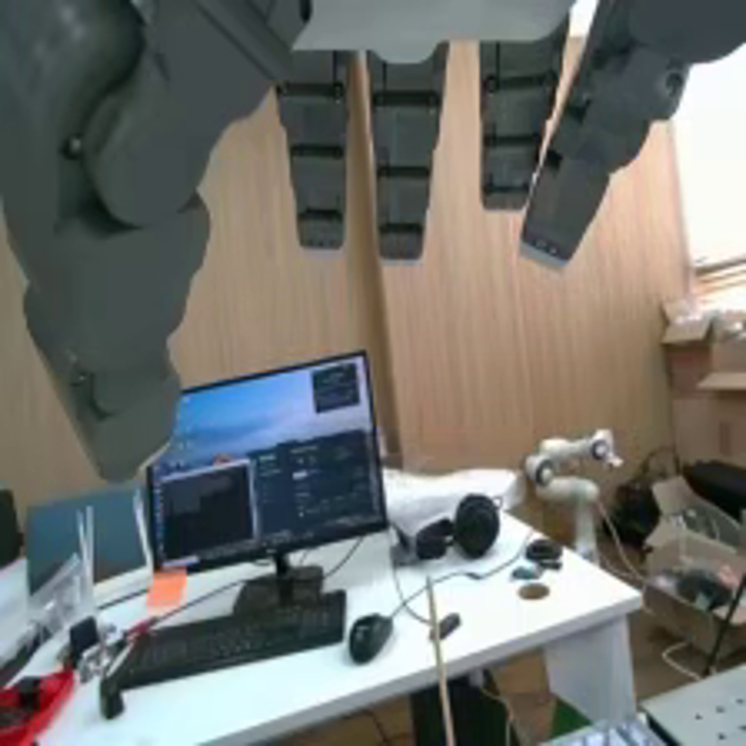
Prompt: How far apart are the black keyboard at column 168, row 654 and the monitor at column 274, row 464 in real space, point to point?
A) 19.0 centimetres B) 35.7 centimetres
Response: B)

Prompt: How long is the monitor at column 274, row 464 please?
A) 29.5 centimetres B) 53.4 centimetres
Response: B)

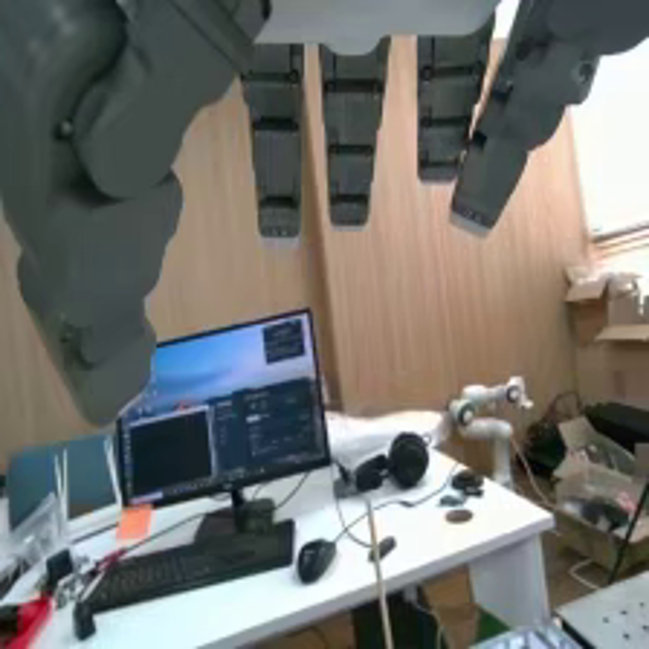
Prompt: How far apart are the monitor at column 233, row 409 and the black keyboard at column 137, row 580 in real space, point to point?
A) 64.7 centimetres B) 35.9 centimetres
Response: B)

